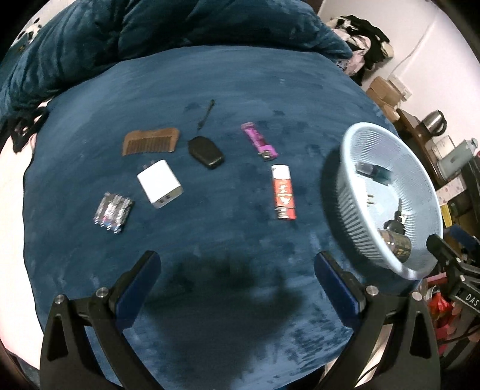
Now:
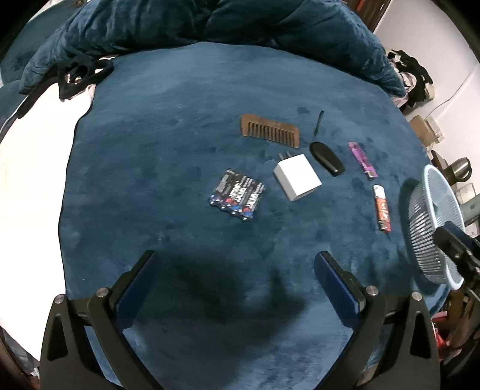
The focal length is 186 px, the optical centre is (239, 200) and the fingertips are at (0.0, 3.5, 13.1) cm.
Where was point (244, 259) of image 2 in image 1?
[112, 269]
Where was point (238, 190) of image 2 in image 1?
[110, 209]
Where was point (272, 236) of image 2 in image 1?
[137, 244]
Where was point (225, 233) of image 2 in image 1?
[101, 247]
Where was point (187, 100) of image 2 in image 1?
[92, 132]
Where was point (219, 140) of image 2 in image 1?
[106, 166]
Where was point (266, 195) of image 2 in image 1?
[135, 207]
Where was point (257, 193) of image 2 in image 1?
[124, 208]
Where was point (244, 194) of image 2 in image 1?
[114, 211]
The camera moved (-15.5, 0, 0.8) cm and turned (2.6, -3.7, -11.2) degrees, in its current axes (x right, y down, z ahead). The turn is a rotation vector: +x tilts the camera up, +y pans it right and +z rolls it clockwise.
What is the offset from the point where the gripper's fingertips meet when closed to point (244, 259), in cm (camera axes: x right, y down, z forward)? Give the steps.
In image 1: (112, 269)
Lens distortion: too large to triangulate
Depth ≈ 18.0 cm
Right of the camera ≈ 0.5 cm
Down from the camera ≈ 6.0 cm
Offset = (right, down, depth) − fingertips = (0.5, 6.0, 18.0) − (0.0, 3.5, 13.1) = (0.5, 2.5, 4.9) cm
Would the fingertips close on that exact spot? no
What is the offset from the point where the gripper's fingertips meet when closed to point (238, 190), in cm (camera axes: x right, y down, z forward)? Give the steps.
In image 1: (110, 209)
Lens distortion: too large to triangulate
Depth ≈ 20.6 cm
Right of the camera = (x − centre x) × depth / focal length = (238 − 239) × 20.6 / 186 = -0.1 cm
Down from the camera = (y − centre y) × depth / focal length = (190 − 200) × 20.6 / 186 = -1.1 cm
Offset = (right, down, depth) − fingertips = (-0.1, -1.1, 20.6) − (0.0, 3.5, 13.1) = (-0.1, -4.6, 7.5) cm
Would the fingertips close on that exact spot? no
